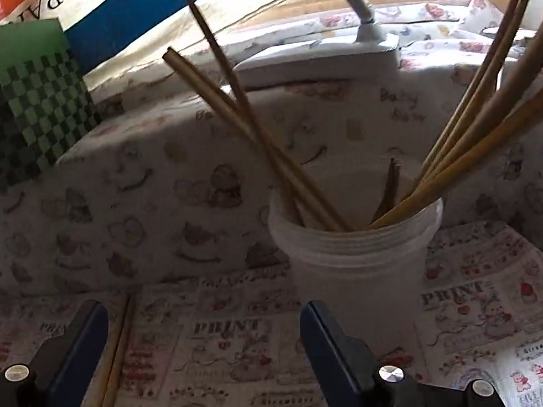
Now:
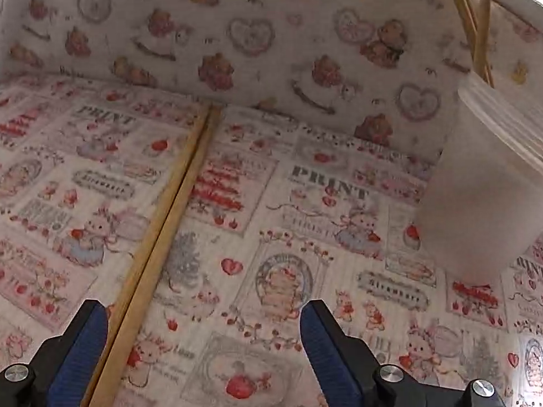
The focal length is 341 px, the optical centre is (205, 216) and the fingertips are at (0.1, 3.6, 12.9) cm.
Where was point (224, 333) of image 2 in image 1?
out of view
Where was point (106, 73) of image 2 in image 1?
[51, 289]
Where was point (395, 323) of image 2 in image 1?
out of view
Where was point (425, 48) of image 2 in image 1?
[257, 172]
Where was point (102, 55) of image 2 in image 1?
[42, 277]
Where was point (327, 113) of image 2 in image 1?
[216, 262]
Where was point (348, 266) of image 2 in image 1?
[242, 396]
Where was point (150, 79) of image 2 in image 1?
[82, 286]
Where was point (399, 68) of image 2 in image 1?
[246, 200]
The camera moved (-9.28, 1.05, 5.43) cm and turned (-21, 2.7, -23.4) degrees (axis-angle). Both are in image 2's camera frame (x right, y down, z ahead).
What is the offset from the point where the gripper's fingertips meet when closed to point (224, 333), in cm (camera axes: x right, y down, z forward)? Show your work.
In image 1: out of view, so can't triangulate
Depth by eye ≈ 13.9 cm
Right of the camera ≈ 0.8 cm
Down from the camera ≈ 5.0 cm
From the fingertips = (right, down, depth) - fingertips = (0.8, 5.0, 13.9) - (0.1, 3.6, 12.9) = (0.7, 1.4, 1.0) cm
Between the fingers? maybe
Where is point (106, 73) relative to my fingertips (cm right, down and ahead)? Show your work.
In image 1: (51, 289)
Lens distortion: too large to triangulate
Depth by eye ≈ 28.2 cm
Right of the camera ≈ -9.0 cm
Down from the camera ≈ -13.1 cm
From the fingertips = (right, down, depth) - fingertips = (-9.0, -13.1, 28.2) - (0.1, 3.6, 12.9) = (-9.1, -16.7, 15.3) cm
Between the fingers? no
